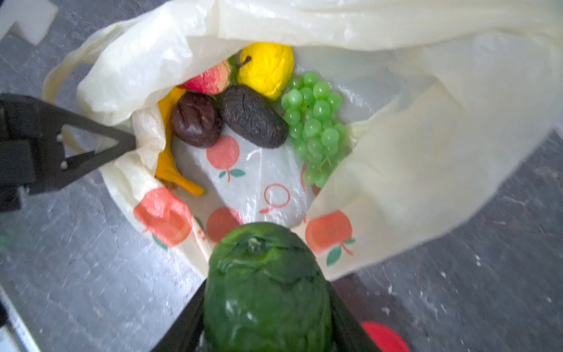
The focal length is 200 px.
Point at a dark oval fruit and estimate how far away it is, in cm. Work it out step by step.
Position in the image: (253, 117)
Edges: (220, 93), (285, 140)
Span in pixels = sqrt((285 - 220)**2 + (140 - 93)**2) = 80 px
Real span ~ 8.8 cm
Depth = focal length * real span / span in pixels = 200 * 8.8 / 80 = 22.0 cm
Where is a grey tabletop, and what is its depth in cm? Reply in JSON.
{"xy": [76, 274], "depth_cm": 24.0}
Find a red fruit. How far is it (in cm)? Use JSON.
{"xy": [210, 81], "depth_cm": 20.4}
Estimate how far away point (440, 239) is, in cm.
26.7
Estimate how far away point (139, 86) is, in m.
0.146
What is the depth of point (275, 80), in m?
0.222
